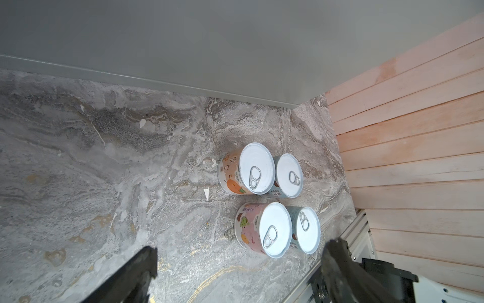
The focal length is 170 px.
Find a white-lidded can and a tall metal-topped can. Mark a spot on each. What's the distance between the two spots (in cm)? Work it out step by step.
White-lidded can: pixel (306, 227), depth: about 31.1 cm
Tall metal-topped can: pixel (246, 171), depth: about 24.8 cm
Gap across the image: about 15.3 cm
Depth gap = 31.1 - 24.8 = 6.3 cm
Distance = sqrt(gap across the image^2 + depth gap^2) = sqrt(15.3^2 + 6.3^2) = 16.5 cm
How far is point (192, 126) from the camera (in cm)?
27.5
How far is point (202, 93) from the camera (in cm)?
28.9
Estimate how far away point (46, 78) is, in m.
0.18
